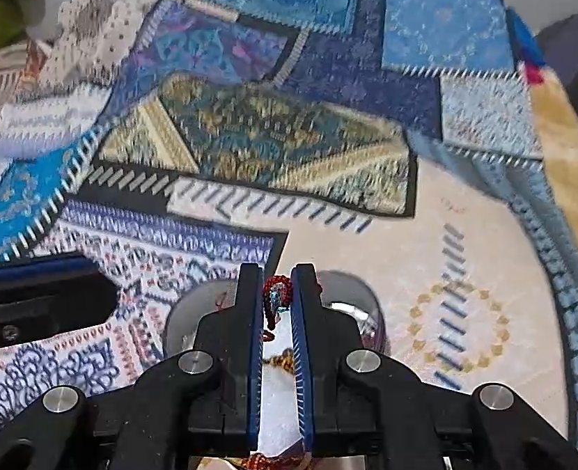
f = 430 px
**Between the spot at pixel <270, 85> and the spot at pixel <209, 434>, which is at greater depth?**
spot at pixel <270, 85>

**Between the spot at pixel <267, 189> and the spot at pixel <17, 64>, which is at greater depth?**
spot at pixel <17, 64>

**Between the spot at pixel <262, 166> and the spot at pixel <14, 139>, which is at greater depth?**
spot at pixel <14, 139>

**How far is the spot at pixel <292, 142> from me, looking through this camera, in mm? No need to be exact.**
307

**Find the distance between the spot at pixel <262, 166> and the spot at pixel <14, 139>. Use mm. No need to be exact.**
426

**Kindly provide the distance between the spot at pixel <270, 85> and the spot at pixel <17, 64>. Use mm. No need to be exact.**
803

